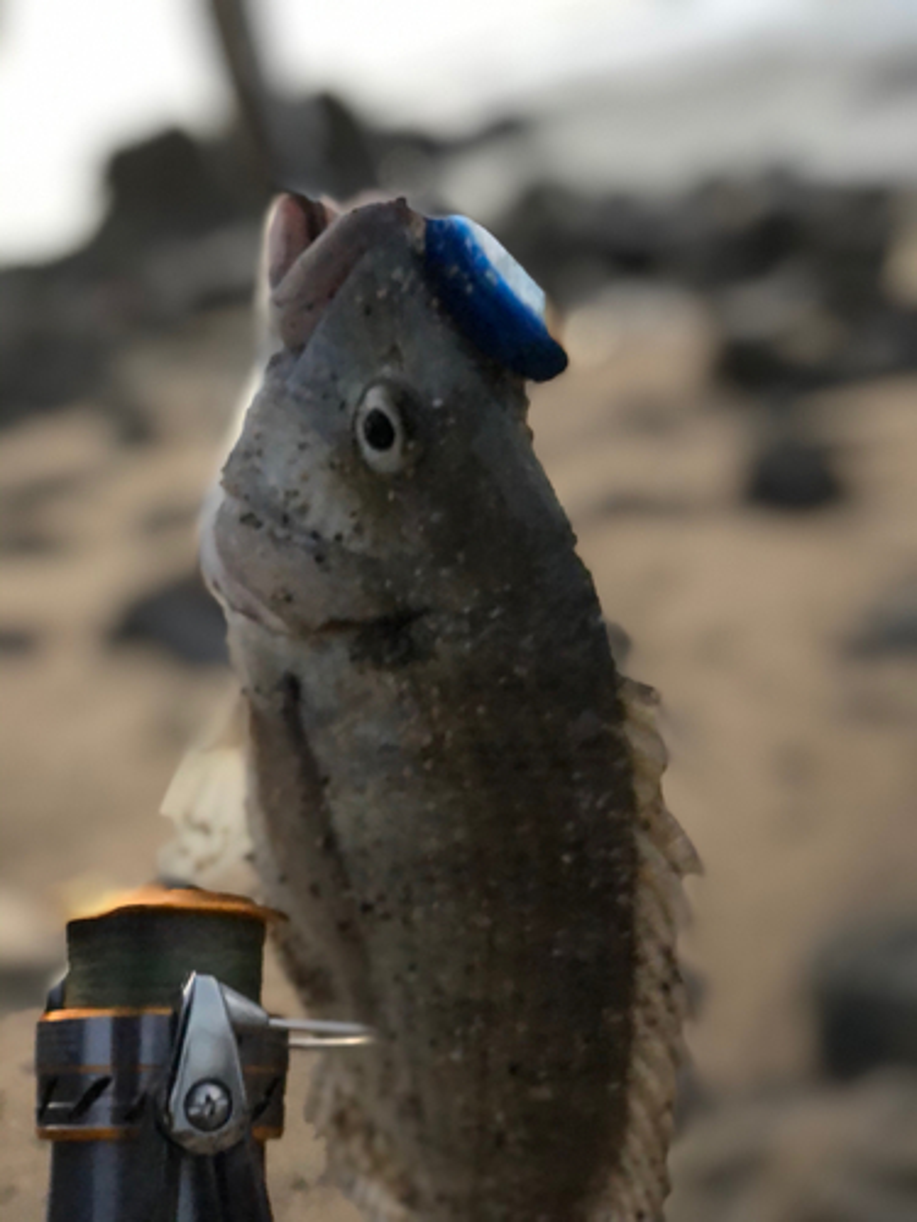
the blue fishing lure seen at (492, 299) grasp width (m) ... 0.018
depth at the blue fishing lure seen at (492, 299) (m) ... 0.409
